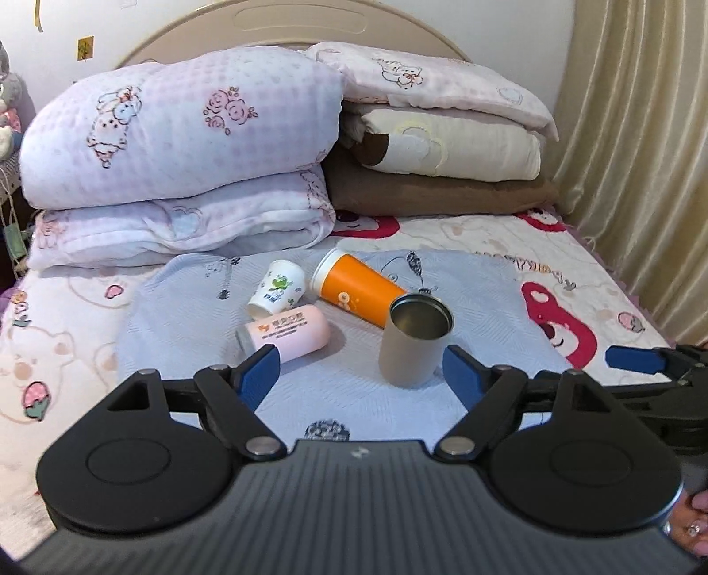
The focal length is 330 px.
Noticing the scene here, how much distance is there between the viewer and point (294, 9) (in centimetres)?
74.9

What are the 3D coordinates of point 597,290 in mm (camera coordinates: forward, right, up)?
(651, 587, -39)

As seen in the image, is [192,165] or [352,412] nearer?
[352,412]

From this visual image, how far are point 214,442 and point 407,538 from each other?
0.142 ft

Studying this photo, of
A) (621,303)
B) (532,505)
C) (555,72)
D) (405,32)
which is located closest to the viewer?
(532,505)

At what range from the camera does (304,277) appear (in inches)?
18.96

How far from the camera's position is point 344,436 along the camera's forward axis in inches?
13.83

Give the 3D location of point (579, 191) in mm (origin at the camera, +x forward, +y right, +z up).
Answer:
(1153, 952, 355)

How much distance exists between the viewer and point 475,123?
0.687 metres

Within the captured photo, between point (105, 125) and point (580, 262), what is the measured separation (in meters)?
1.081

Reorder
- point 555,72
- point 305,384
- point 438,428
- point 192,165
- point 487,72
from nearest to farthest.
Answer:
point 438,428 < point 305,384 < point 192,165 < point 487,72 < point 555,72

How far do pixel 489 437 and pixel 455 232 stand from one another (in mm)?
739

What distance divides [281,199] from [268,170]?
5.7 cm

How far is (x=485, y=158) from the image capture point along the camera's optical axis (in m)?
0.717

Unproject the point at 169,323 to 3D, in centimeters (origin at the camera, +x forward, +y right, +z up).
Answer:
(44.4, -28.8, -7.5)

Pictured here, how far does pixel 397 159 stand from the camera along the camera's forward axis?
0.671 metres

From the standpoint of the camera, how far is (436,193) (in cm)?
75.6

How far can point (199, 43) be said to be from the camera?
734mm

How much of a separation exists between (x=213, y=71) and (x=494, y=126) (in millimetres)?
633

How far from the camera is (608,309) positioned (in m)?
0.603

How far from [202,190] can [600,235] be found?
1.360 meters

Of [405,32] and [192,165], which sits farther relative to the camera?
[405,32]

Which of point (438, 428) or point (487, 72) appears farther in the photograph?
point (487, 72)
